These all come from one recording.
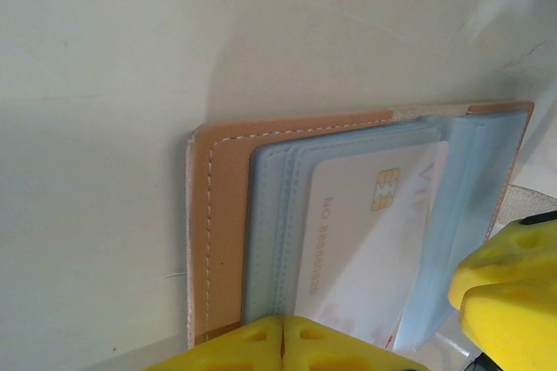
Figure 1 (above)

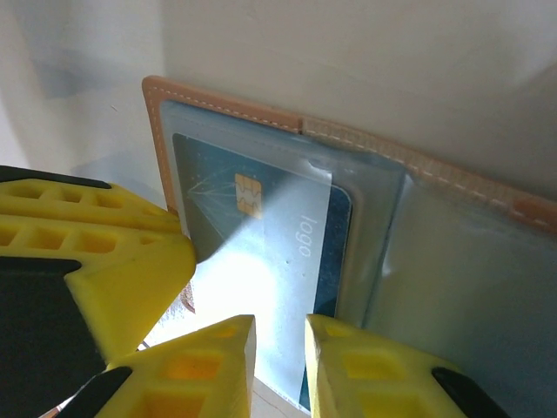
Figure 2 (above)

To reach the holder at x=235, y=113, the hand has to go left.
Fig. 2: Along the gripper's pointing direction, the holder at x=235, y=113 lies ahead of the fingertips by twenty millimetres.
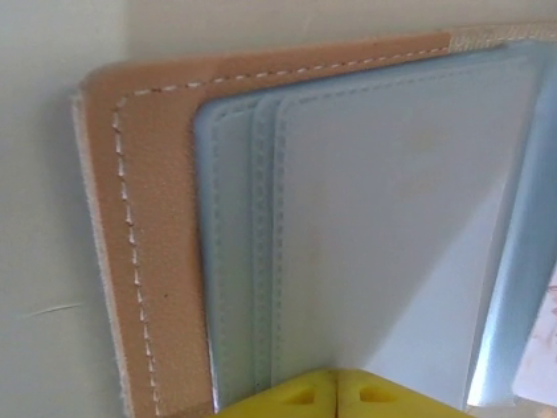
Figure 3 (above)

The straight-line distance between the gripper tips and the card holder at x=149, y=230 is fifty millimetres.
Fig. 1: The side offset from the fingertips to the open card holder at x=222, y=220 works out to twelve millimetres to the left.
